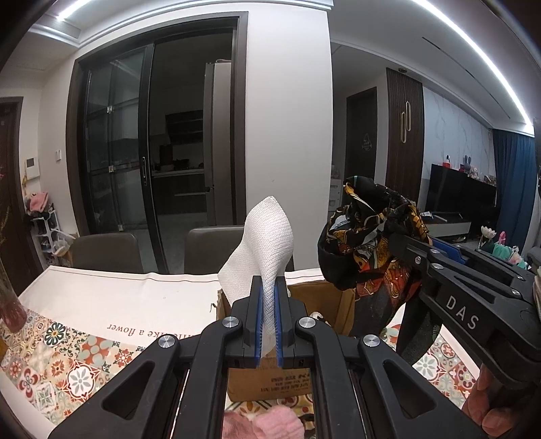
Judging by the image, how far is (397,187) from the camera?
7.505 ft

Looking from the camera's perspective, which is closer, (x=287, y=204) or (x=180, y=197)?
(x=287, y=204)

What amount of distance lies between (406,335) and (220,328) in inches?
5.23

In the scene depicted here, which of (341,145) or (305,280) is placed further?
(341,145)

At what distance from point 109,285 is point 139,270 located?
0.133 m

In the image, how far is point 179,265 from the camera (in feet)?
6.433

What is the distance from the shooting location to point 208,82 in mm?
1272

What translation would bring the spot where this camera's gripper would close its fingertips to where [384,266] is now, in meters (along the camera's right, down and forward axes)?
(0.098, -0.004, 0.024)

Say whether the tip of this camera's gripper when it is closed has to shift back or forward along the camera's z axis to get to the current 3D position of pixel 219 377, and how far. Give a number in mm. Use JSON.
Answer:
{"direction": "back", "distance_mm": 82}

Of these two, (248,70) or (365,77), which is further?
(365,77)

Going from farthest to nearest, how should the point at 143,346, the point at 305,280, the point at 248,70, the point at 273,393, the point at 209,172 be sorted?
the point at 209,172, the point at 248,70, the point at 305,280, the point at 143,346, the point at 273,393

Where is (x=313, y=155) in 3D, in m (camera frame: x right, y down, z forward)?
(0.313, -0.511, 1.336)

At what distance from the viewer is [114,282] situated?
0.543 meters

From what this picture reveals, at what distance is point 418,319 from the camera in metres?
0.107

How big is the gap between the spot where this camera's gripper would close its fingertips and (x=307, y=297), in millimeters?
262

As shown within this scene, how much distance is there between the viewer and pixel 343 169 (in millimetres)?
3467

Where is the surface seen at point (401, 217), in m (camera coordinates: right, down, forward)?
(0.096, -0.009, 0.128)

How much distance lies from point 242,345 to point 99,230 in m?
2.081

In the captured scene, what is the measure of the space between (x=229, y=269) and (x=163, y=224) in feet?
10.734

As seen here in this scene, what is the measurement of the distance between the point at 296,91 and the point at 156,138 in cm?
300.1

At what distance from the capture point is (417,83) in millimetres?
1737

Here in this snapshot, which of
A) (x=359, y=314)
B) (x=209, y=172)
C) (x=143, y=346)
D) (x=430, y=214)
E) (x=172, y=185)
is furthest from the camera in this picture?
(x=172, y=185)

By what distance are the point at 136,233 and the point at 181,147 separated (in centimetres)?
234.2

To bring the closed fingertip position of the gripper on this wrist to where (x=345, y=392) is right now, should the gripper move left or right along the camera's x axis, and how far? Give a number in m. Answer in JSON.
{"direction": "right", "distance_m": 0.021}

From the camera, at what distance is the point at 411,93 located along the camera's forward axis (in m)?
1.795

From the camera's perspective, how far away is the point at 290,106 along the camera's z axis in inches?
47.00

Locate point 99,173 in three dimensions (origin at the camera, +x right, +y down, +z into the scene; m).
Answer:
(-1.413, -0.471, 1.276)
